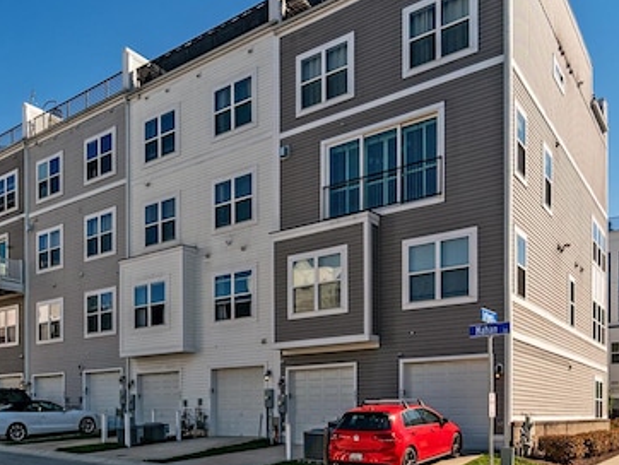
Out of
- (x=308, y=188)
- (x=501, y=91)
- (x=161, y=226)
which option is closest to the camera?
(x=501, y=91)

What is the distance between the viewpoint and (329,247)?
71.4ft

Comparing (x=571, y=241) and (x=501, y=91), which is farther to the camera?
(x=571, y=241)

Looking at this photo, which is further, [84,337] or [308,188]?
[84,337]

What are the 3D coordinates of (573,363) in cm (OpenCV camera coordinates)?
(904, 449, 2566)

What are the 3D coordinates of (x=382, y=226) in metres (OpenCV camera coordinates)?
(2.06, -0.16, 21.33)

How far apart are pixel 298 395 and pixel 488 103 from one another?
33.4 feet

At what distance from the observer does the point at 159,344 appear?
85.4 feet

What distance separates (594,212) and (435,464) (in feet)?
59.5

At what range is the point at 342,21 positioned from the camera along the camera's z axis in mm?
23352

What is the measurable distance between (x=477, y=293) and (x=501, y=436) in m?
3.60

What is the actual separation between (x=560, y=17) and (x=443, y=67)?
8292mm

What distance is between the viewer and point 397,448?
14.8 metres

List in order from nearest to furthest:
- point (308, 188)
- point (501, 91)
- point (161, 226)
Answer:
1. point (501, 91)
2. point (308, 188)
3. point (161, 226)

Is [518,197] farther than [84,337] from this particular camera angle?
No

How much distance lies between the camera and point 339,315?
21.3 metres

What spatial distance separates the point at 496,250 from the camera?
19033mm

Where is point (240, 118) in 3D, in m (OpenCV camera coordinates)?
(-2.39, -3.89, 25.78)

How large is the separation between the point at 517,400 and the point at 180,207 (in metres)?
14.0

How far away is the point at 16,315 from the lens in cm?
3414

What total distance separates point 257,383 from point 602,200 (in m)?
18.8

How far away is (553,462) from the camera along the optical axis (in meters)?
17.9

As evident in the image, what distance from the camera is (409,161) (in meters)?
21.3
